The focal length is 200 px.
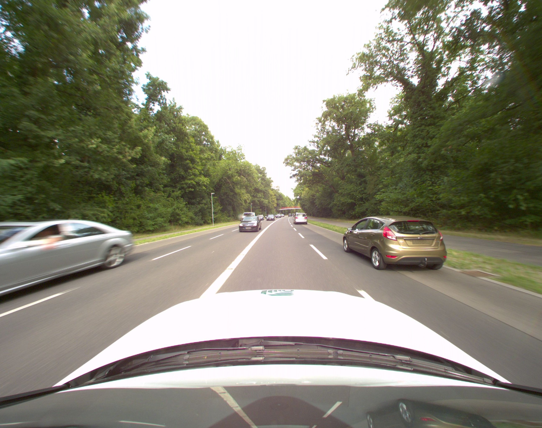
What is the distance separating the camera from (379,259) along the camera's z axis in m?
5.32

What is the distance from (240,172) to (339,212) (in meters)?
21.3

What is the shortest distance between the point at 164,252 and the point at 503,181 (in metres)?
16.4

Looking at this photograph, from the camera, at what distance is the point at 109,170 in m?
15.1

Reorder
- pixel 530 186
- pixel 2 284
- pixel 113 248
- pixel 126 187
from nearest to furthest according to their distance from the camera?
pixel 2 284 < pixel 113 248 < pixel 530 186 < pixel 126 187

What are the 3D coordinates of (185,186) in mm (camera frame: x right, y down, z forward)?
(-13226, -3914, 30079)

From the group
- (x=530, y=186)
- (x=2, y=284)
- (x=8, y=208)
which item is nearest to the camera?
(x=2, y=284)

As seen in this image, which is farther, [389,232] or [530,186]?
[530,186]

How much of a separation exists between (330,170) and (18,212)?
32662mm

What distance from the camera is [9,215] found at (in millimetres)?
9929

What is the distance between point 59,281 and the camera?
191 inches

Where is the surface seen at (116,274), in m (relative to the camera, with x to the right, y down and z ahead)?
(-4.20, 1.63, 5.39)

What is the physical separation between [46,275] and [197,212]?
2906 centimetres

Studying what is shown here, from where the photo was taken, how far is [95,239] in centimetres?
538

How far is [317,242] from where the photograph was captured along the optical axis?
35.2 ft

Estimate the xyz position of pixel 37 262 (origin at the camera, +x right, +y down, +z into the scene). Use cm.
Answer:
(-481, 100, 411)

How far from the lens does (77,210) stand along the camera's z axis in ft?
43.7

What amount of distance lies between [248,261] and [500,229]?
1376 cm

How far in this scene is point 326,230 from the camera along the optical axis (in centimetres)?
1860

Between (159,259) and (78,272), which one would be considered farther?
(159,259)

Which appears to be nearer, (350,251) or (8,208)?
(350,251)

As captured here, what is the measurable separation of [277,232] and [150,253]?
34.3ft

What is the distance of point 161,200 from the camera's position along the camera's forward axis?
2295 cm
